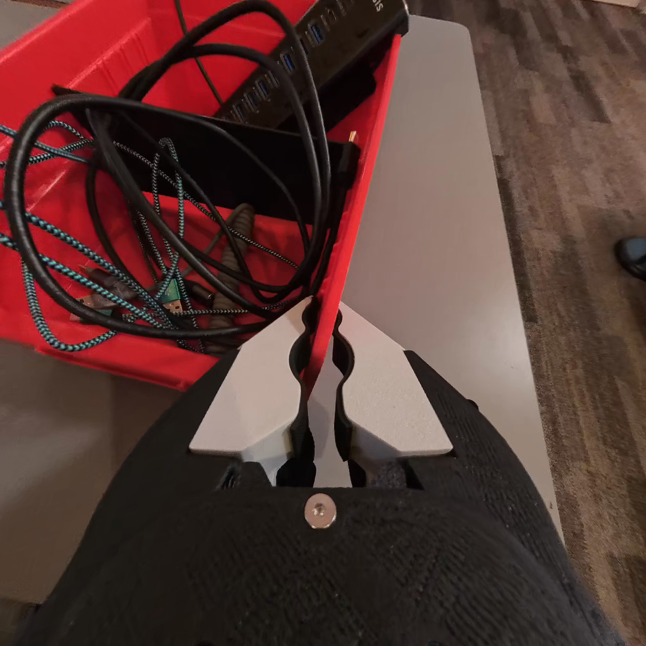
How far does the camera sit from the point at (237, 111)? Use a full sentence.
The distance from the camera to the point at (237, 111) is 0.226m.
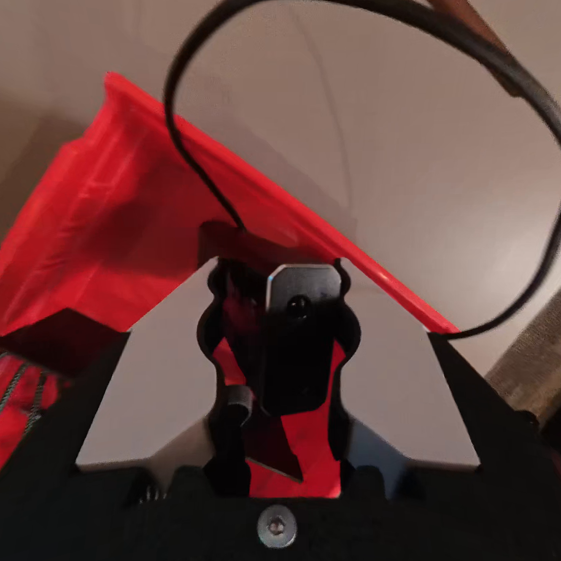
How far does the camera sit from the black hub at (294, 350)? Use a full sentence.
The distance from the camera to the black hub at (294, 350) is 0.108m.
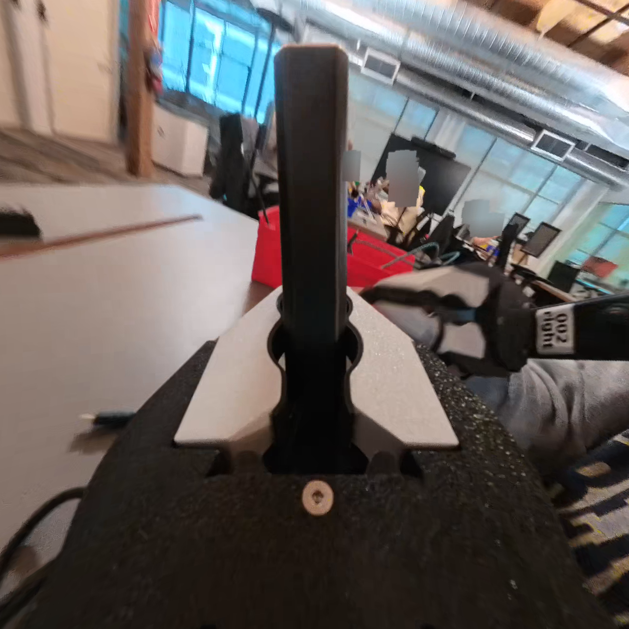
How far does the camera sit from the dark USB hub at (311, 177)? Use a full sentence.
The distance from the camera to the dark USB hub at (311, 177) is 0.082m.
